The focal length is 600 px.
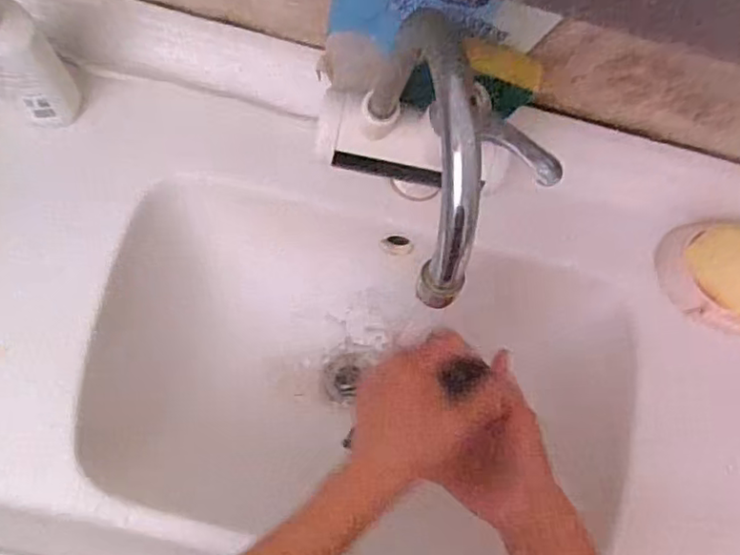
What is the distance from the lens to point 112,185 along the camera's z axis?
0.545m

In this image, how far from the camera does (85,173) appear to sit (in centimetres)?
53.2

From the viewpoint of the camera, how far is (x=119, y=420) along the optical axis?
0.498 meters

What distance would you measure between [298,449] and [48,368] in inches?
10.17

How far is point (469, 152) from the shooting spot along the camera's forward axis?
277mm

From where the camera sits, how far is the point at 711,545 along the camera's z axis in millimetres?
526

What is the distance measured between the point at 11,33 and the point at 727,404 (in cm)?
65.2

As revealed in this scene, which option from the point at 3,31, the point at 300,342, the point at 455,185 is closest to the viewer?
the point at 455,185

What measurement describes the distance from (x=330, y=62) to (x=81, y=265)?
286 millimetres

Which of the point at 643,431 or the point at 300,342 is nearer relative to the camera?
the point at 643,431

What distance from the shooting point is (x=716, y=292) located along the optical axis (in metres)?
0.534

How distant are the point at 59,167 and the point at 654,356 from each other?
566mm

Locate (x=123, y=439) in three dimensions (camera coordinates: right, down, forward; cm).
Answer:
(-21.7, 14.2, 49.9)

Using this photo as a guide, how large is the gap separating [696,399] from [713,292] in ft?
0.332

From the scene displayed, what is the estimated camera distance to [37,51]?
425 millimetres

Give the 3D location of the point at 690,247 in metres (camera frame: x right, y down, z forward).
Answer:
(0.278, -0.024, 0.543)

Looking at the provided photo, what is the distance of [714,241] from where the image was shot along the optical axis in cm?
54.1

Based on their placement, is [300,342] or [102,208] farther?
[300,342]

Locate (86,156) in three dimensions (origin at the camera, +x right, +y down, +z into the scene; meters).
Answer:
(-0.257, -0.107, 0.531)

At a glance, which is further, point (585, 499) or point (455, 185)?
point (585, 499)

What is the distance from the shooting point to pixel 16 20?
15.88 inches

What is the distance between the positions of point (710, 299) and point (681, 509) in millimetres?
187

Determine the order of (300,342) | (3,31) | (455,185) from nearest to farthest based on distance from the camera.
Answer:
1. (455,185)
2. (3,31)
3. (300,342)
